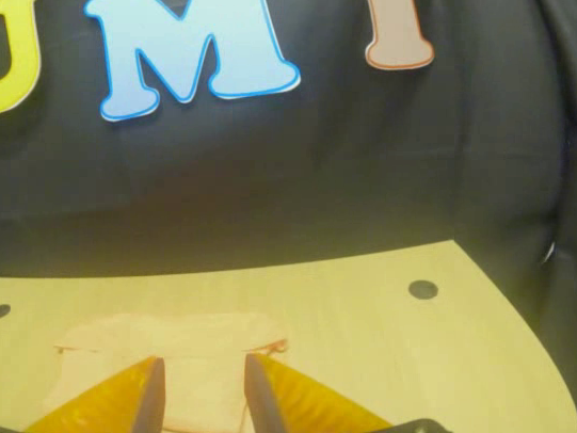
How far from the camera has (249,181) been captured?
62.5 centimetres

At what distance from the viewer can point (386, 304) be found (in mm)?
555

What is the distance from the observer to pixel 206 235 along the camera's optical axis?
0.660 meters

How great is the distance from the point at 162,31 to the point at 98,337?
61.8 centimetres

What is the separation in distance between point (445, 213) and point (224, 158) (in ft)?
1.621

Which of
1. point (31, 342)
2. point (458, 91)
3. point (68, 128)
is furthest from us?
point (458, 91)

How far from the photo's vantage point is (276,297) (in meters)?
0.602

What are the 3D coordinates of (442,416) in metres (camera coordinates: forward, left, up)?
(0.323, -0.212, -0.271)

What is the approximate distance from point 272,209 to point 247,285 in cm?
17.0

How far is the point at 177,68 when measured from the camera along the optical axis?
0.523 metres

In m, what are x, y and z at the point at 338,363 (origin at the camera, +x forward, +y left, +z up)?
(0.440, -0.082, -0.229)

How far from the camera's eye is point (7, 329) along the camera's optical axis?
0.463 meters

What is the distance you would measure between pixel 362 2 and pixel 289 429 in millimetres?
681

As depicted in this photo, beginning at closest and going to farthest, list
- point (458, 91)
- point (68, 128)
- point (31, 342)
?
1. point (31, 342)
2. point (68, 128)
3. point (458, 91)

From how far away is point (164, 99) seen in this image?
54.4cm

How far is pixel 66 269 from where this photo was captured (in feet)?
2.143

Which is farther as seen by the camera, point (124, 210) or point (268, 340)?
point (124, 210)

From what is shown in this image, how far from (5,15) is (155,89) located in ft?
1.390

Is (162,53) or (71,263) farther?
(71,263)

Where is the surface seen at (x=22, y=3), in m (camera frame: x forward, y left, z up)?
(0.412, 0.508, 0.521)

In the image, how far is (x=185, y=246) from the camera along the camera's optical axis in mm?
665

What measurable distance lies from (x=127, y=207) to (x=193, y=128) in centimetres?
22.2

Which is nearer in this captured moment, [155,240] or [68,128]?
[68,128]
